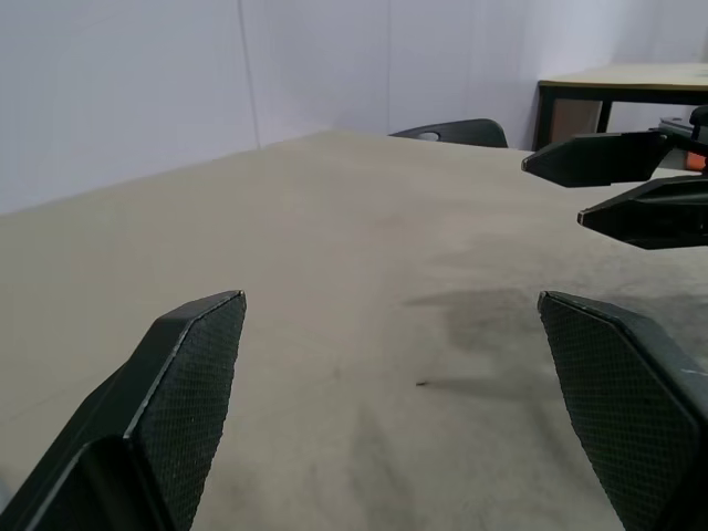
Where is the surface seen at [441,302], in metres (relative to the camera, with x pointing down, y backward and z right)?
(0.025, -0.291, 0.056)

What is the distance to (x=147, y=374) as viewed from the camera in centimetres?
6.5

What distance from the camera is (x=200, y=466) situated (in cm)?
7.5

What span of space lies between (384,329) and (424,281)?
0.065 m

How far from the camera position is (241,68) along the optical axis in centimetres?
72.6

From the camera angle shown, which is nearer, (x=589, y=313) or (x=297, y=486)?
(x=589, y=313)

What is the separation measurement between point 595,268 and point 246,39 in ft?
2.137

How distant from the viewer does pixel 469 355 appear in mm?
242

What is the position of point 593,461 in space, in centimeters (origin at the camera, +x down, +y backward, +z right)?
(3.7, -8.0, 4.4)

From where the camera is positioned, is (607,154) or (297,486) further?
(607,154)

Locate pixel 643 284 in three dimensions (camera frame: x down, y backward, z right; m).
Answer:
(0.014, -0.300, 0.198)

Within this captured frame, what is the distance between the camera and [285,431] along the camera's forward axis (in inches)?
7.91

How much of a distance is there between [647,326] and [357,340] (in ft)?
0.634

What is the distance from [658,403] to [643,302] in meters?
0.258

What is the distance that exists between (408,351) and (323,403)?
5.9 cm

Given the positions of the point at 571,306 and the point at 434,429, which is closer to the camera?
the point at 571,306

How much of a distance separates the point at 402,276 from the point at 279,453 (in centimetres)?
16.8

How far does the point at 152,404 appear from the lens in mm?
61

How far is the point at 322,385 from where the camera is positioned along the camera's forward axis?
0.744 feet

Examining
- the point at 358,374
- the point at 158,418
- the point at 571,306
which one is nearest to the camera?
the point at 158,418

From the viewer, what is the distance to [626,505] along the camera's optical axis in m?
0.070

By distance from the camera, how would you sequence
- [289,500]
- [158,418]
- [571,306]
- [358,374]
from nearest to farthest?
[158,418]
[571,306]
[289,500]
[358,374]

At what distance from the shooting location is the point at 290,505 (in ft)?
0.554
